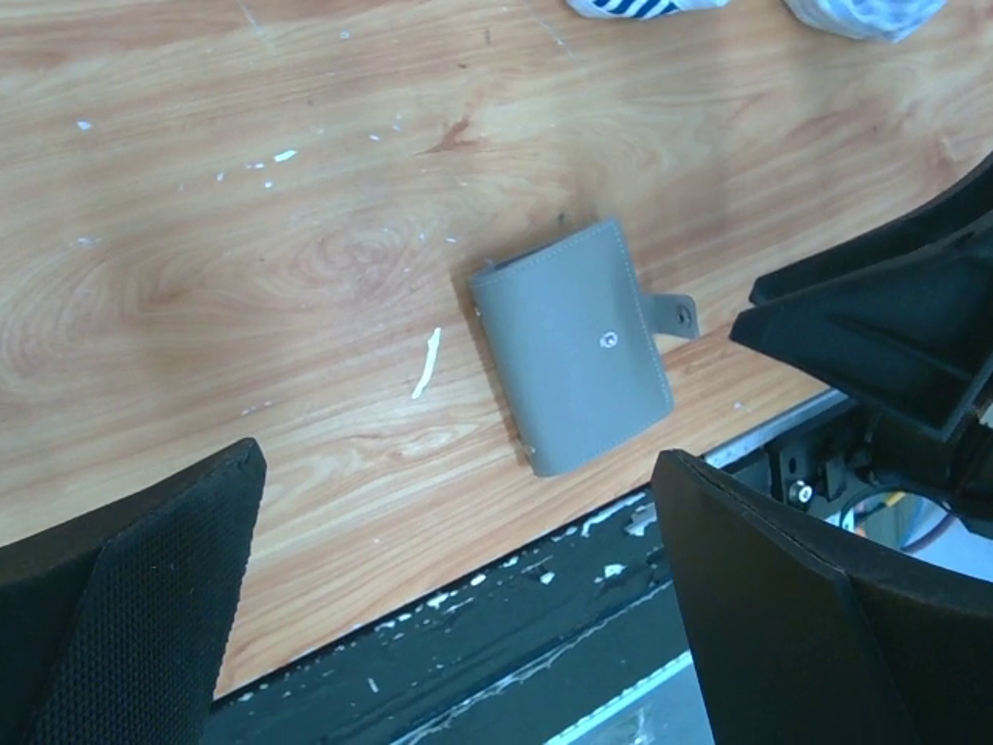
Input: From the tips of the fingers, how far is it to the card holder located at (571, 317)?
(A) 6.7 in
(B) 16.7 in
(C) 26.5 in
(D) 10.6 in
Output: A
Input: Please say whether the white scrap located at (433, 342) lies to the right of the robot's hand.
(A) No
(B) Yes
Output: A
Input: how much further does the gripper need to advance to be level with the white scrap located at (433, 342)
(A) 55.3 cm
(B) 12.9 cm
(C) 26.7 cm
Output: B
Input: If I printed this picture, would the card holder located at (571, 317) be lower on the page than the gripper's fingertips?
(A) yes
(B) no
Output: B
